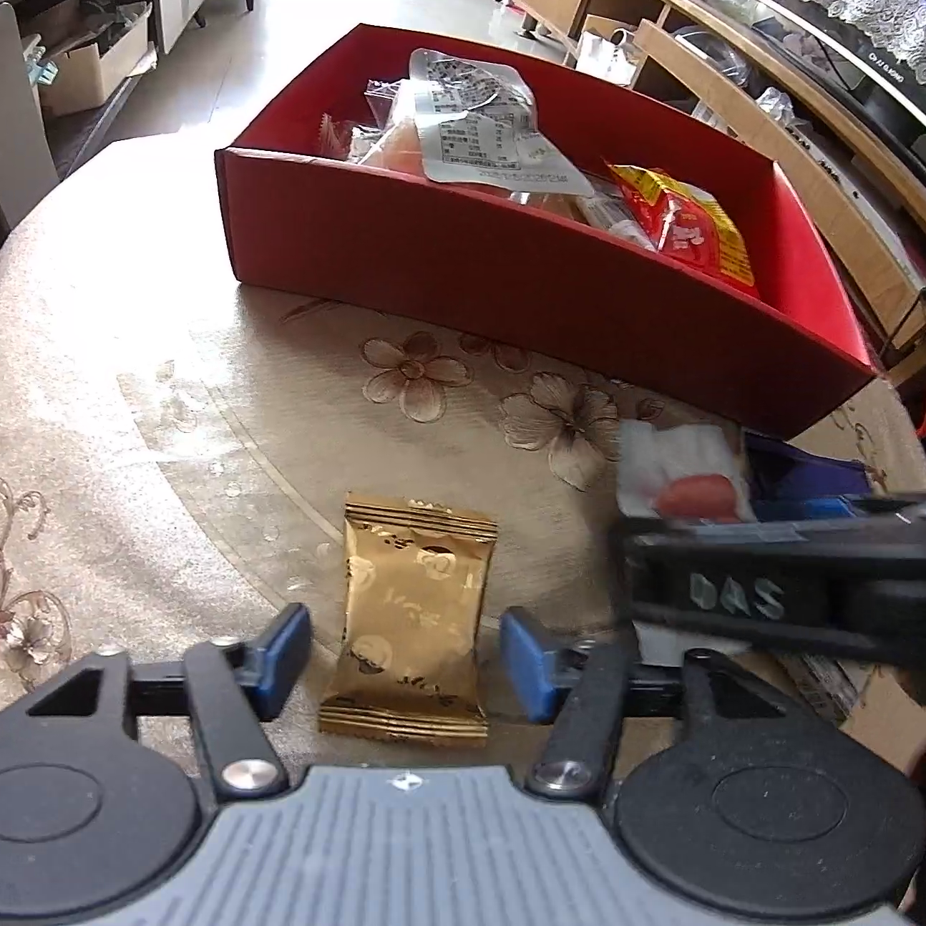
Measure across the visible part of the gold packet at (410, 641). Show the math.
True size ≈ 6.9 cm
Opposite edges: (401, 739), (425, 502)
Apparent size = √((425 - 401)² + (739 - 502)²) = 238 px
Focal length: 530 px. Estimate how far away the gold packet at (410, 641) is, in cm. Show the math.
Depth = focal length · true size / apparent size = 530 · 6.9 / 238 = 15.4 cm
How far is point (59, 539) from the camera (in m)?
0.15
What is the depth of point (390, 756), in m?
0.14
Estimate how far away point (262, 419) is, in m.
0.18
